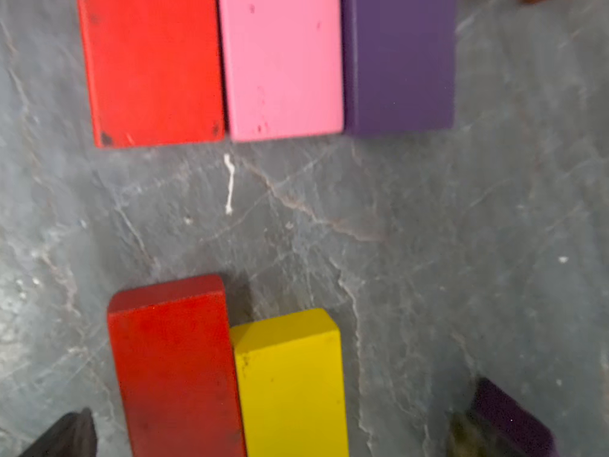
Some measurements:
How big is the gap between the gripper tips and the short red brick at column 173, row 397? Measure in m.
The gap is 0.029 meters.
